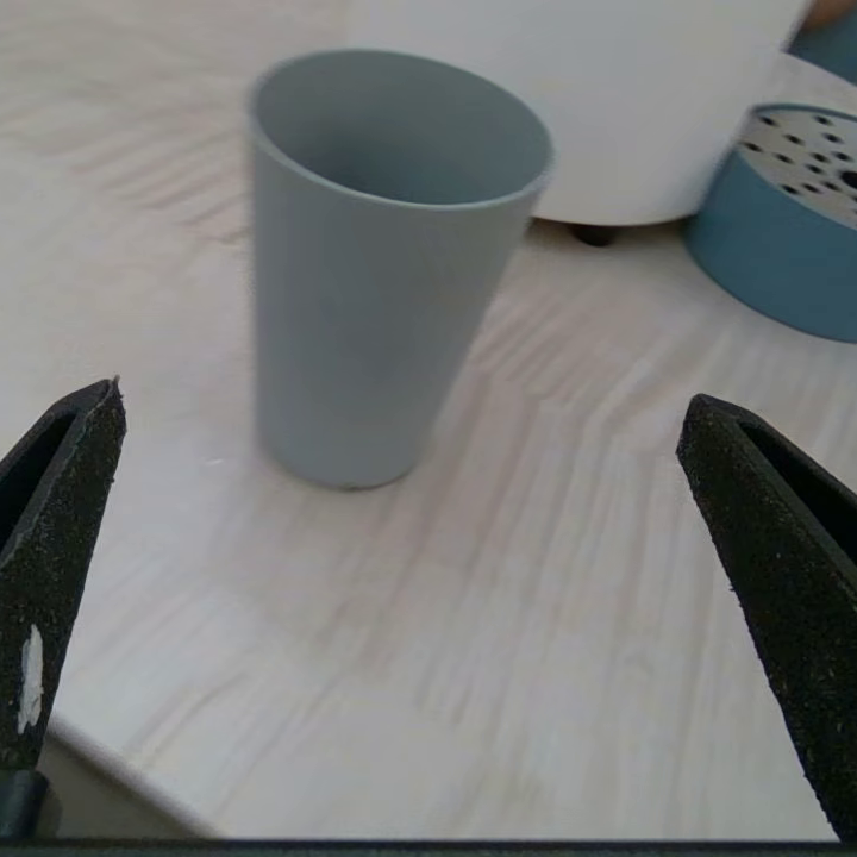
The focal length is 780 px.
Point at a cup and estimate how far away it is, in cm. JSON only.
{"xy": [380, 262], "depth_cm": 18.6}
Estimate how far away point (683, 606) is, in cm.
24.3
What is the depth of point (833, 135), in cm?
37.4
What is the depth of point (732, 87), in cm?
31.7
